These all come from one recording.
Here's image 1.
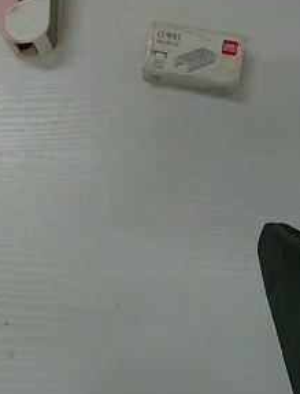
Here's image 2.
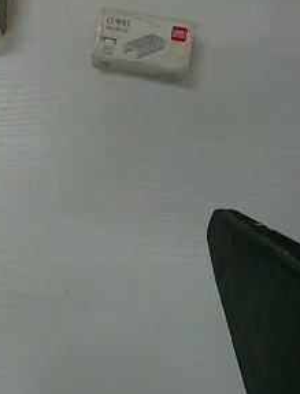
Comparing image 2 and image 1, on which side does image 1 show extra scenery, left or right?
left

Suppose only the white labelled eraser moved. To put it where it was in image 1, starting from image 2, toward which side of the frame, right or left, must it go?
right

